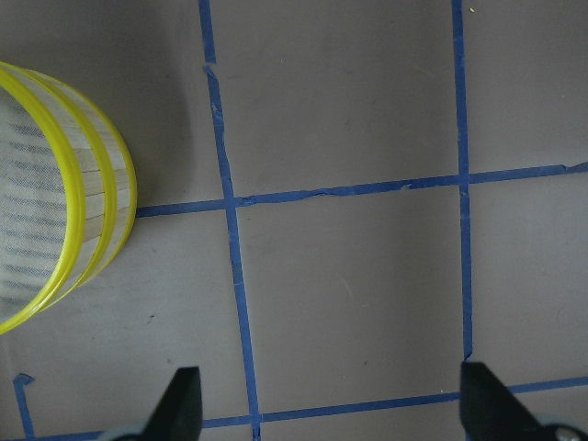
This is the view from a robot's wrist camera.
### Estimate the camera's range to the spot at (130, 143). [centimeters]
41.2 cm.

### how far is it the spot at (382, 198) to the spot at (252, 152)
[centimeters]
Roughly 13.8 cm in a straight line.

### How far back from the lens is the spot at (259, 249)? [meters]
Roughly 0.434 m.

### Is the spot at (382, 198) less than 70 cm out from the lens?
Yes.

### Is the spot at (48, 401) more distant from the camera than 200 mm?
Yes.

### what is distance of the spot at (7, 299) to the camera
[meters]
It's roughly 0.340 m from the lens.

